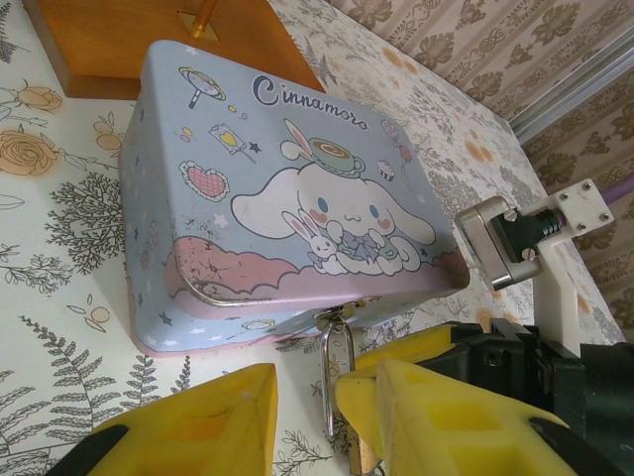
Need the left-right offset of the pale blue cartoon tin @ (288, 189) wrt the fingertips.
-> 0.016 m to the left
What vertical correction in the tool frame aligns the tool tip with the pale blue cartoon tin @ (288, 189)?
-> 0.016 m up
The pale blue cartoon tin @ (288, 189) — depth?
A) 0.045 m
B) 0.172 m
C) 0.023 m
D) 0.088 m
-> B
